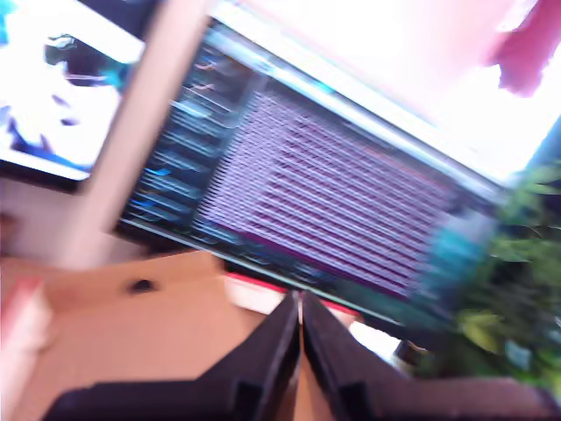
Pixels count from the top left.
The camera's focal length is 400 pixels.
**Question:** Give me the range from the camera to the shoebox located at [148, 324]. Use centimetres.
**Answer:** The depth is 41.7 cm.

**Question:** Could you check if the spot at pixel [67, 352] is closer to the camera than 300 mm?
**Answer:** no

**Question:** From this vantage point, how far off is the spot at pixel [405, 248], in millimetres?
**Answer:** Roughly 617 mm from the viewpoint.

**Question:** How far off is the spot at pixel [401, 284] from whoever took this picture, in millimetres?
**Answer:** The depth is 624 mm.

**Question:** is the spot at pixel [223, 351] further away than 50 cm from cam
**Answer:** no

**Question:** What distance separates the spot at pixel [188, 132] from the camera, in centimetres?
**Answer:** 49.7 cm or so.

